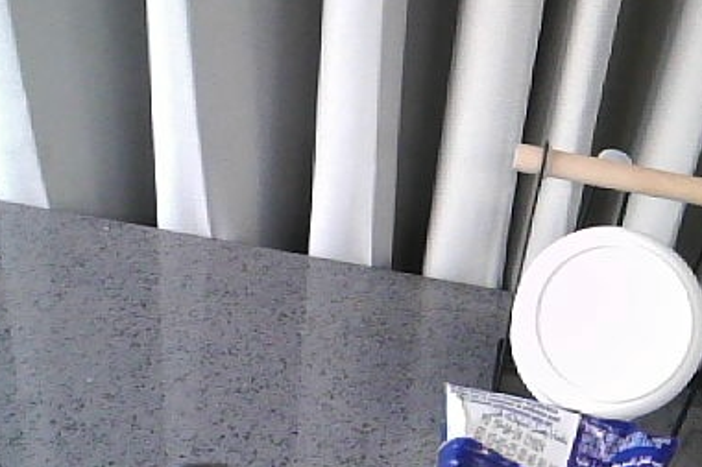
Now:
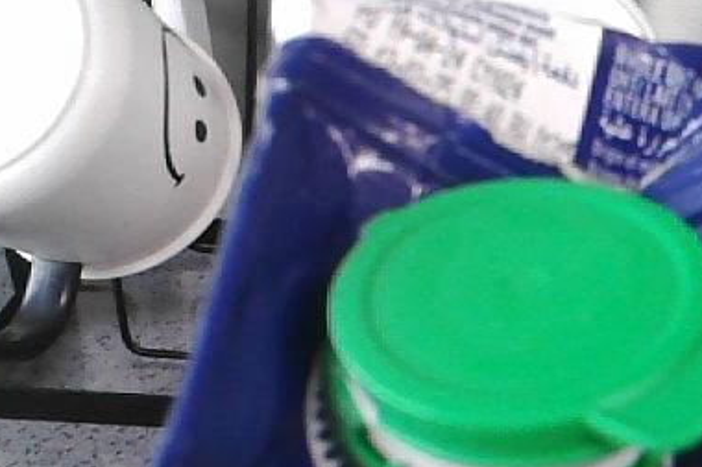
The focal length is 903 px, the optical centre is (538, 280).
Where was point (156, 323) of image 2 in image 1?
hidden
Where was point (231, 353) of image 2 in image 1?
on the gripper
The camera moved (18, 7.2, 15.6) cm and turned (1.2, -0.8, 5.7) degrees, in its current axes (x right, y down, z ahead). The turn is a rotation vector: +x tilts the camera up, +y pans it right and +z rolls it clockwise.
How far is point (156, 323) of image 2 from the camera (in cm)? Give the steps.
Same point in image 1: hidden, so can't triangulate
Depth by eye ≈ 38.4 cm
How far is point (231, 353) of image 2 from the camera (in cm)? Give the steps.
Same point in image 1: it moves with the camera, so can't triangulate
Depth by eye ≈ 6.5 cm
